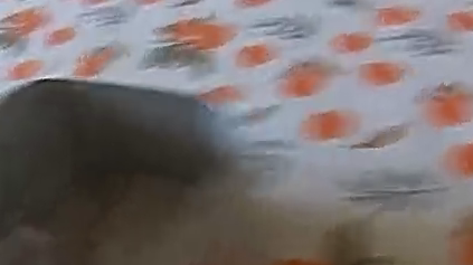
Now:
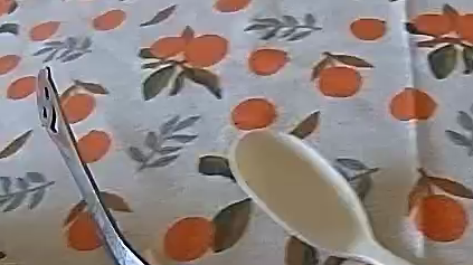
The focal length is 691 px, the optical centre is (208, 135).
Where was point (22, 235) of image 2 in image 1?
[404, 241]
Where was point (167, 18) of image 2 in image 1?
out of view
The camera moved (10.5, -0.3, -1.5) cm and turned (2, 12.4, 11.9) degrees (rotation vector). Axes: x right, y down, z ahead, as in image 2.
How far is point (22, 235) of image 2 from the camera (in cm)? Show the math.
Same point in image 1: (404, 241)
Lens distortion: too large to triangulate
Estimated depth ≈ 28.1 cm
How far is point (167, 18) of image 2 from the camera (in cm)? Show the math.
Same point in image 1: out of view, so can't triangulate
Estimated depth ≈ 38.1 cm
